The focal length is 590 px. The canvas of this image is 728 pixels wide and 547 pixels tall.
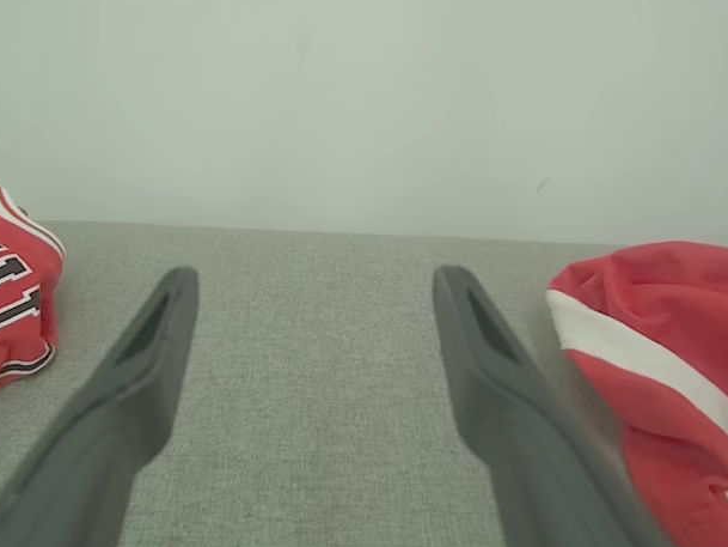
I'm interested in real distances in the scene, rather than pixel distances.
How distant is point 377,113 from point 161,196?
0.829ft

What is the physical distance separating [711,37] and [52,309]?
658 millimetres

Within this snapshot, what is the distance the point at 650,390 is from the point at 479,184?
415mm

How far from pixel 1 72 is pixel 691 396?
64.2cm

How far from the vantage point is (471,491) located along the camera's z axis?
0.823ft

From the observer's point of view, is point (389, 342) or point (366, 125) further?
point (366, 125)

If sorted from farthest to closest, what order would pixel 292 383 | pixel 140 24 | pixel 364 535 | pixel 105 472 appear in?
1. pixel 140 24
2. pixel 292 383
3. pixel 364 535
4. pixel 105 472

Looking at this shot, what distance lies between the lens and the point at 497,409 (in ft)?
0.27

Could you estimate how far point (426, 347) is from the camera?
332mm

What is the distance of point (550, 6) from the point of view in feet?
1.89

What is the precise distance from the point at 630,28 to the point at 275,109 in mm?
366

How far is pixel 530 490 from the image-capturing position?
0.07 metres

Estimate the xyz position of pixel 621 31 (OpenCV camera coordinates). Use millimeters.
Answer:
(256, -242, 591)

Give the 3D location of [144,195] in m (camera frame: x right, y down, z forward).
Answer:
(-0.245, -0.087, 0.616)

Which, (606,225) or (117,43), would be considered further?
(606,225)

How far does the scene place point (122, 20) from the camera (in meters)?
0.54

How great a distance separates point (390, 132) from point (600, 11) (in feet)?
0.77

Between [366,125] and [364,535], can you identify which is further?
[366,125]

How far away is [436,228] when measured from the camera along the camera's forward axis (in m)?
0.67

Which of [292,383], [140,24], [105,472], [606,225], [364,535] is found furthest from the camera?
[606,225]

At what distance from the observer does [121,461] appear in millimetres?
74

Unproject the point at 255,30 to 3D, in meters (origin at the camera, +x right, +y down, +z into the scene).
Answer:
(-0.108, -0.241, 0.557)

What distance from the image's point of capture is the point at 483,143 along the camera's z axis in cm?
62.8
